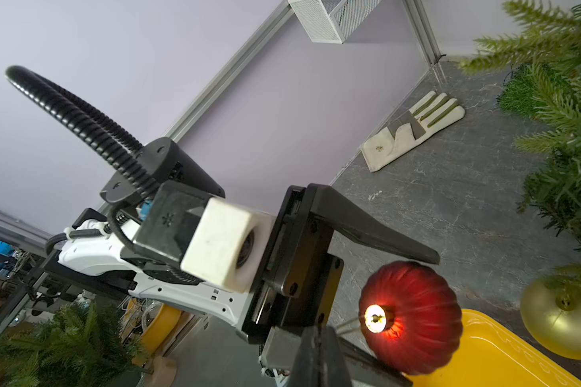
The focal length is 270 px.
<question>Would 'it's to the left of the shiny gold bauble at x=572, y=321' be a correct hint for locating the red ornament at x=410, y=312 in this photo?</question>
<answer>Yes</answer>
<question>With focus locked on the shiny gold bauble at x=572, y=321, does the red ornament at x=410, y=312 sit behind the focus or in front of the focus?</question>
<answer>In front of the focus</answer>
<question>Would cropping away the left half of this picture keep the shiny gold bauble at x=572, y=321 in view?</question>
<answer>Yes</answer>
